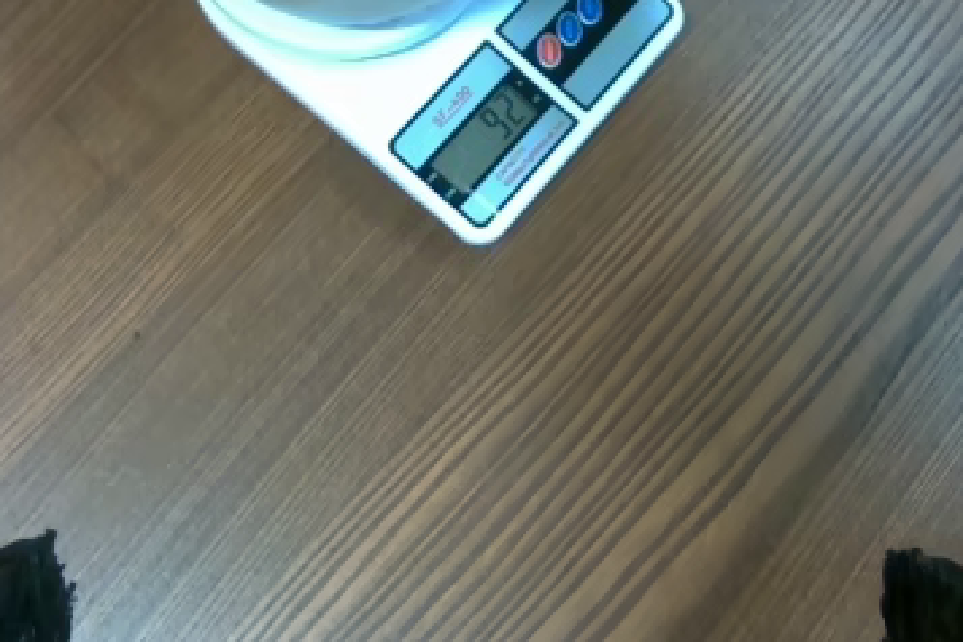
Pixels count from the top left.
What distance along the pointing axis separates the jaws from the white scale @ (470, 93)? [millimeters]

311 mm.

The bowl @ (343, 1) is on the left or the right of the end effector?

Left.

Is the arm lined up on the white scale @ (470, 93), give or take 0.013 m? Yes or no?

No.

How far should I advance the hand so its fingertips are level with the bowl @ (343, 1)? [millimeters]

260 mm.

